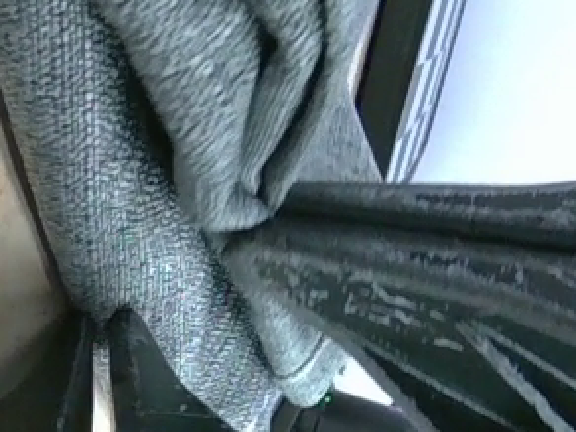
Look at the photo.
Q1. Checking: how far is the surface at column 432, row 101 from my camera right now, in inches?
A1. approximately 22.5 inches

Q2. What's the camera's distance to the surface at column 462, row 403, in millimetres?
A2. approximately 152 millimetres

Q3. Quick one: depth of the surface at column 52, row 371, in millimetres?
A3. approximately 107 millimetres

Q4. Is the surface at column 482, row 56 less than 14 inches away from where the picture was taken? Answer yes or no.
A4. no

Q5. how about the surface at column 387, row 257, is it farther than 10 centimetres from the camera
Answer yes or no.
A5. yes

